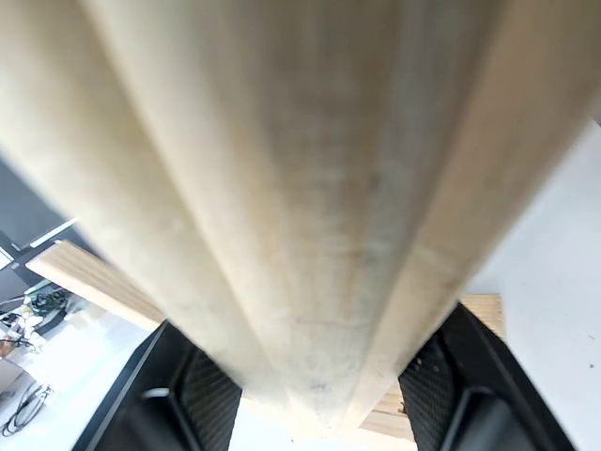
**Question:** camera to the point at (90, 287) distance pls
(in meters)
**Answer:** 0.177 m

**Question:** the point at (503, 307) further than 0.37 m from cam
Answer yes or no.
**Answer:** no

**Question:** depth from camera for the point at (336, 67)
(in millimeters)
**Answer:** 32 mm

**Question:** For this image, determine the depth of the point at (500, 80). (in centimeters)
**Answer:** 3.3 cm

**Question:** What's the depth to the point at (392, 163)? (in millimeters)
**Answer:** 38 mm

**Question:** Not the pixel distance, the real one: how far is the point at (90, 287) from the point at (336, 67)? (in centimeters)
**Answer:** 20.6 cm

